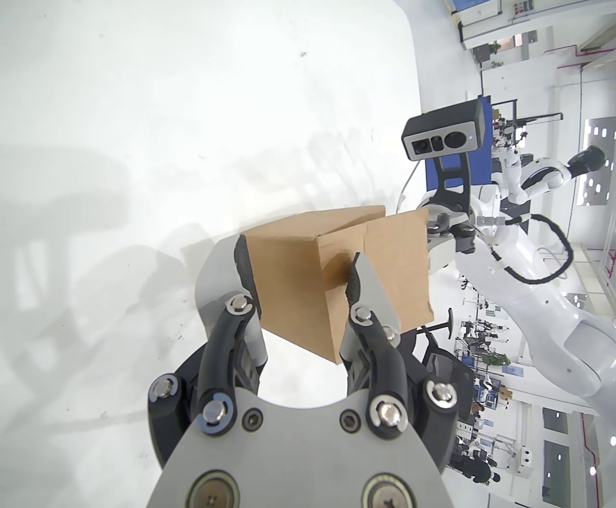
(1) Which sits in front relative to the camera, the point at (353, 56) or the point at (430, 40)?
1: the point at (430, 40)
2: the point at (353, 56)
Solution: 2
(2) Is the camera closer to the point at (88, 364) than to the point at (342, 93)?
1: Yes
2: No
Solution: 1
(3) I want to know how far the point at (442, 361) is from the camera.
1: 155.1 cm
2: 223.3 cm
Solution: 1
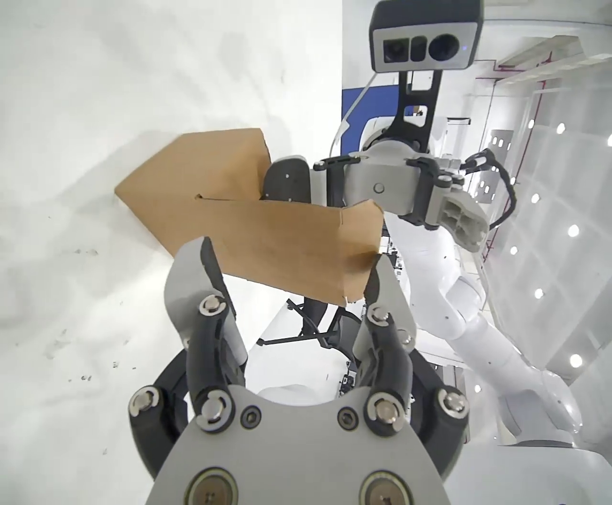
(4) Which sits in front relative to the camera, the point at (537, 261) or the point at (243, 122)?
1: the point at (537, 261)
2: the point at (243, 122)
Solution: 2
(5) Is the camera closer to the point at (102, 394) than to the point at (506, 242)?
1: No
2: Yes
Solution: 2
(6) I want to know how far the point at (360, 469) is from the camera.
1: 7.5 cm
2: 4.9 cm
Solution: 2
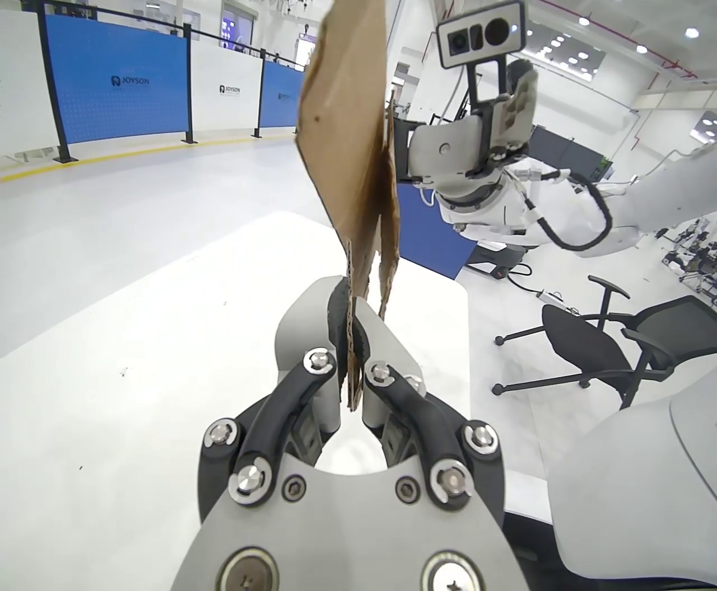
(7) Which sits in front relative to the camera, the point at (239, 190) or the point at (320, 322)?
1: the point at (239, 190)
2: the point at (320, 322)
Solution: 2
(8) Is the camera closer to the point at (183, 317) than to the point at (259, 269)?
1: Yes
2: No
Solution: 1
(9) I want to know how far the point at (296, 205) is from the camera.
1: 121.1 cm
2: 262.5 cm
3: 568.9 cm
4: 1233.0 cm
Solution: 2
